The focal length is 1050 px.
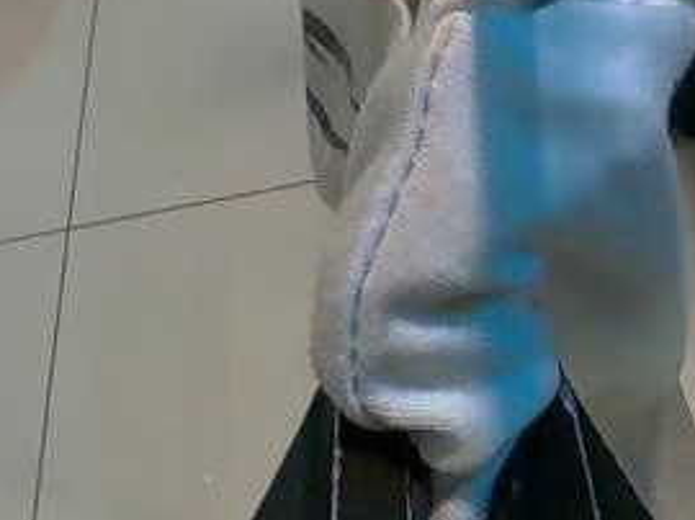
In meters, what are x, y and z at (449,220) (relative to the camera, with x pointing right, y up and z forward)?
(0.007, 0.003, 0.075)

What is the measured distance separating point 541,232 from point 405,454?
2.0cm

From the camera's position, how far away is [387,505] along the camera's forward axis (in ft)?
0.240

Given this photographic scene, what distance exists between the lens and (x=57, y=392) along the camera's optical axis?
3.758 feet

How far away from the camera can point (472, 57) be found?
0.076 meters

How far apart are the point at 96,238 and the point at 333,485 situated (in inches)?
46.74

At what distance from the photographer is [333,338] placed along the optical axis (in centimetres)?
7.4

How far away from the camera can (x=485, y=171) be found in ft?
0.251

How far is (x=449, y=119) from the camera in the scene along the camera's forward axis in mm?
75

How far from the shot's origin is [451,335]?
0.075 m

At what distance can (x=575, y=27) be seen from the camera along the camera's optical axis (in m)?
0.078

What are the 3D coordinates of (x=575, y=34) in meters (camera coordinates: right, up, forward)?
(0.017, 0.017, 0.078)

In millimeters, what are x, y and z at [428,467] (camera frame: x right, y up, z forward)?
(6, -15, 76)

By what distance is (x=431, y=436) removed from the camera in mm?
75
